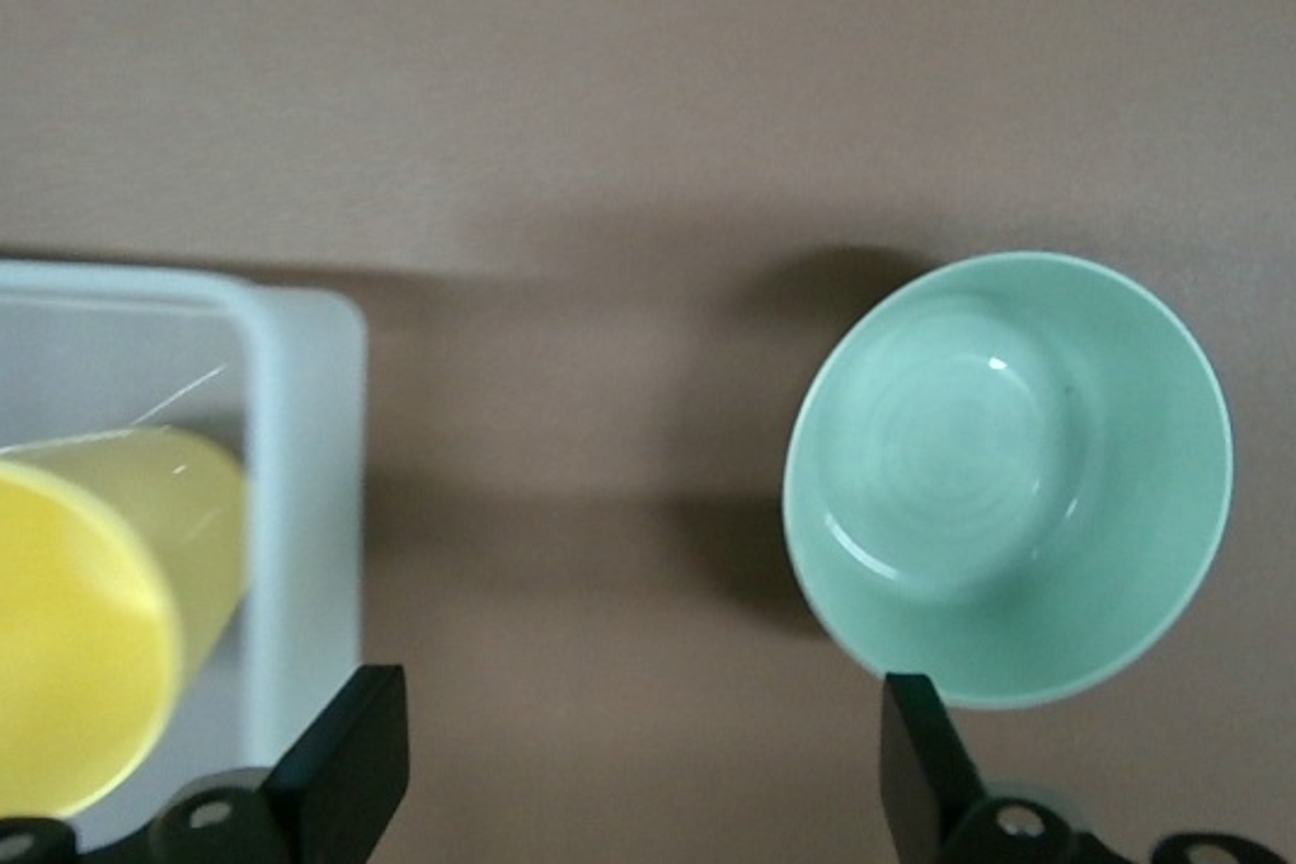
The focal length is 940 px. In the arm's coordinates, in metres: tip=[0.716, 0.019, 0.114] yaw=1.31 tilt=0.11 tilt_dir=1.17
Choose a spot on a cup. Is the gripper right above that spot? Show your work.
Cup: at (44, 634)
Where the gripper would land: (628, 547)
Error right in the picture ≈ -0.152 m
Error up in the picture ≈ -0.009 m
Picture right, in the arm's axes = (cos(yaw), sin(yaw)) = (cos(1.31), sin(1.31)) = (0.258, 0.966)
Picture up, in the arm's axes = (-sin(yaw), cos(yaw)) = (-0.966, 0.258)
Move = error right × picture right + error up × picture up = -0.152 × (0.258, 0.966) + (-0.009) × (-0.966, 0.258) = (-0.031, -0.149) m
New position = tip + move = (0.716, 0.019) + (-0.031, -0.149) = (0.685, -0.130) m
Distance to move = √((-0.031)² + (-0.149)²) = 0.152 m
Lined up (within 0.02 m)? 0.152 ≥ 0.02, so no
